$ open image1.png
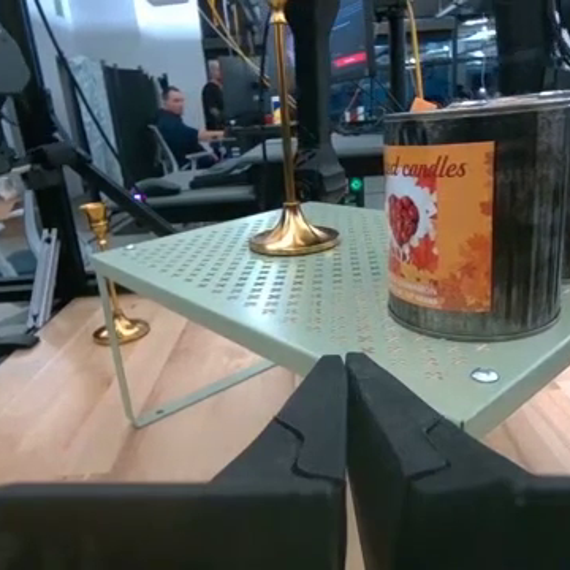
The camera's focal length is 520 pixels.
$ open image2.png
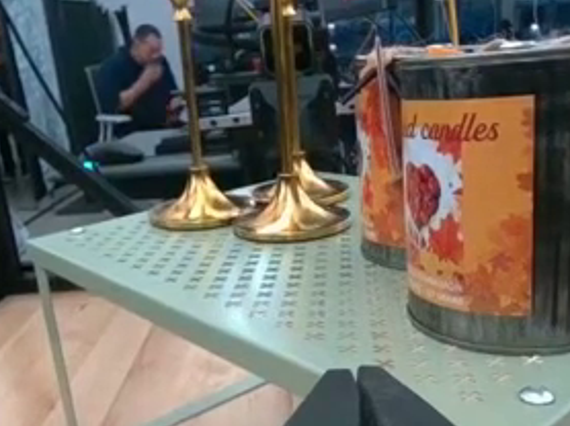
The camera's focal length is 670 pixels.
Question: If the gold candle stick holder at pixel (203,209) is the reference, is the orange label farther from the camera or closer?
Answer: closer

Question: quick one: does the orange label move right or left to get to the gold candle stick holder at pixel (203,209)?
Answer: left

